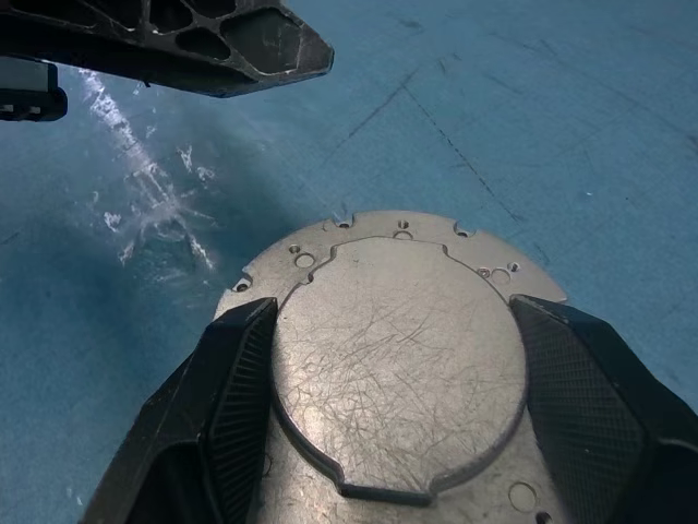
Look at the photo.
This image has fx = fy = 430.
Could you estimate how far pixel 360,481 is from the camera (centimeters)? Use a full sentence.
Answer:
Seen from the camera, pixel 360,481 lies at a depth of 7.6 cm.
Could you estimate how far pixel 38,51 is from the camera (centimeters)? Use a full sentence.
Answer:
Seen from the camera, pixel 38,51 lies at a depth of 8.7 cm.
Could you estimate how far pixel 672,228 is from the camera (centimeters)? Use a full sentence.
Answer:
Seen from the camera, pixel 672,228 lies at a depth of 15.7 cm.
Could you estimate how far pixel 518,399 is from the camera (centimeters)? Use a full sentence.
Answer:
Seen from the camera, pixel 518,399 lies at a depth of 8.5 cm.
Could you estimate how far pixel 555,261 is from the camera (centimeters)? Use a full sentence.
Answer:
Seen from the camera, pixel 555,261 lies at a depth of 15.4 cm.
